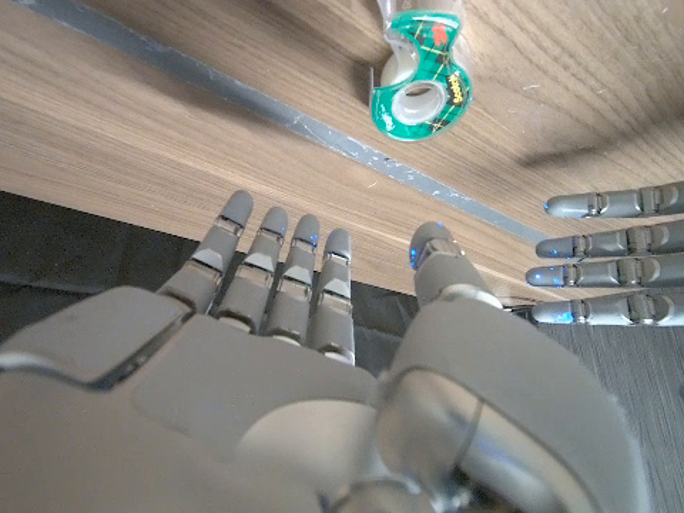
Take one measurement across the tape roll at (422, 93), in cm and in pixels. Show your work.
True size ~ 4.3 cm
Edges: (382, 70), (466, 70)
Apparent size = 466 - 382 = 84 px
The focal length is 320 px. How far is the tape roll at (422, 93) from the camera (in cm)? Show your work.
Depth = focal length * true size / apparent size = 320 * 4.3 / 84 = 16.4 cm
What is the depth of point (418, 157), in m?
0.257
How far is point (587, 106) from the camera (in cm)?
20.3
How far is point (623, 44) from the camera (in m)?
0.167
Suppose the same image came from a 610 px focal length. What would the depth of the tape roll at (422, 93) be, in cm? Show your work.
Depth = focal length * true size / apparent size = 610 * 4.3 / 84 = 31.2 cm
